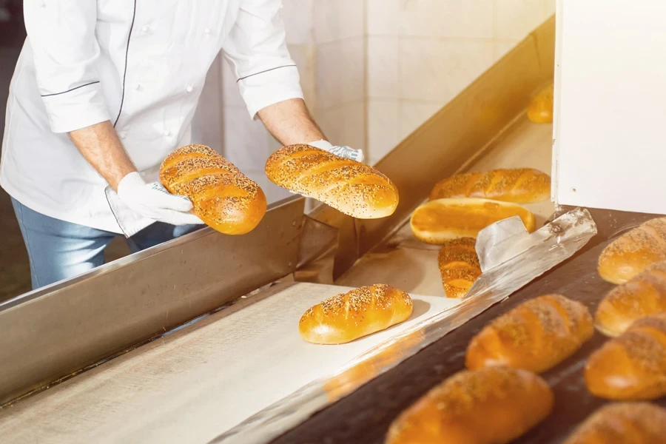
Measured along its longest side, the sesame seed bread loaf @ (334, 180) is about 0.25 m.
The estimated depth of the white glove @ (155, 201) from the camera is 1.96 m.
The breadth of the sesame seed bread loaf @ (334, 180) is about 0.09 m.
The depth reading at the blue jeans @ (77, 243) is 2.31 m.
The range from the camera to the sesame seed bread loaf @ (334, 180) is 2.03 m.
